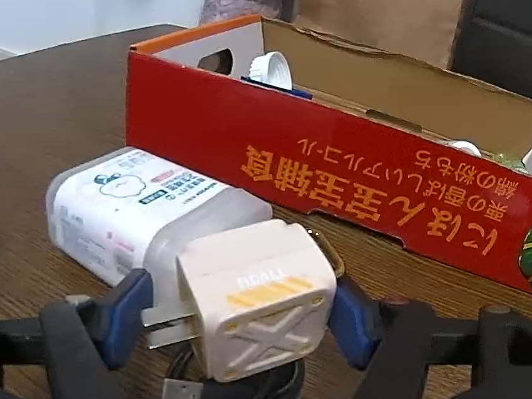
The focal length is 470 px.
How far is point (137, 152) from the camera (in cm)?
22.6
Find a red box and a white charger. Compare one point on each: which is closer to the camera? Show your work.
Red box: pixel (360, 153), depth ~ 24.4 cm
White charger: pixel (259, 286), depth ~ 12.0 cm
Comparison: 12.0 < 24.4
Closer: white charger
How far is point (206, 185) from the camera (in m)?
0.206
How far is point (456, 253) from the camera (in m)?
0.245
